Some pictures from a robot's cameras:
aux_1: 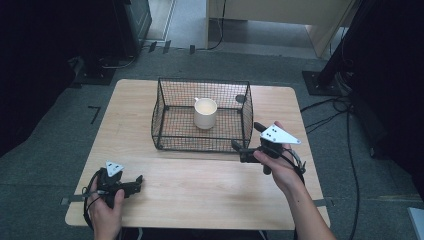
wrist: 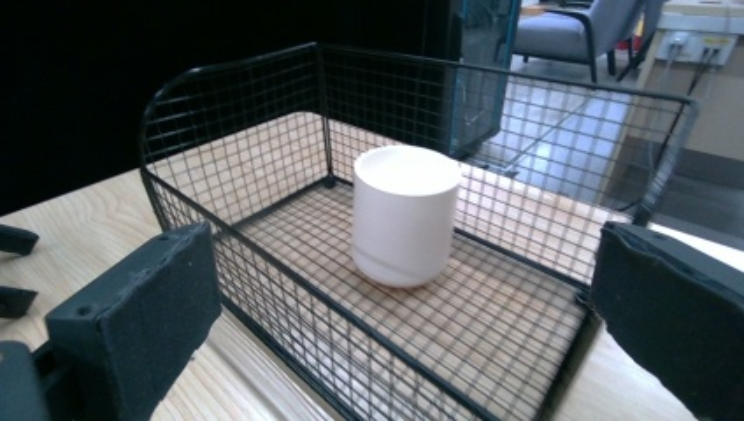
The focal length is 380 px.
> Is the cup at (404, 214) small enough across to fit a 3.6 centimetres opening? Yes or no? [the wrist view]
no
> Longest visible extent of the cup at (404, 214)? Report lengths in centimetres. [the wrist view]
approximately 11.6 centimetres
